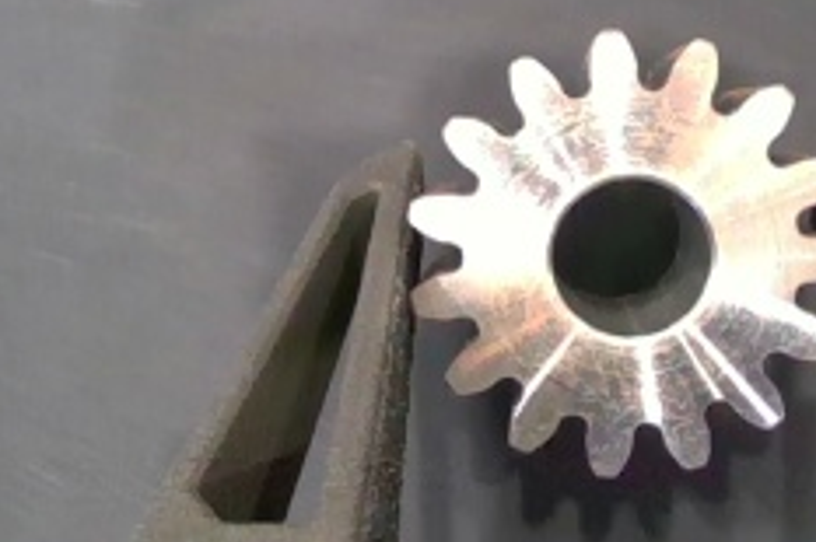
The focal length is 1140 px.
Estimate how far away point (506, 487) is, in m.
0.145
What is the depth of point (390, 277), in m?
0.098
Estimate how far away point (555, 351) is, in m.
0.113
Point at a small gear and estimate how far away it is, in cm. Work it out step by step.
Position in the image: (649, 295)
Endpoints: (623, 35), (640, 427)
Size in the image = √((640 − 623)² + (427 − 35)²) = 392 px
True size ≈ 3.9 cm
Depth = focal length × true size ÷ size in the image = 1140 × 3.9 ÷ 392 = 11.3 cm
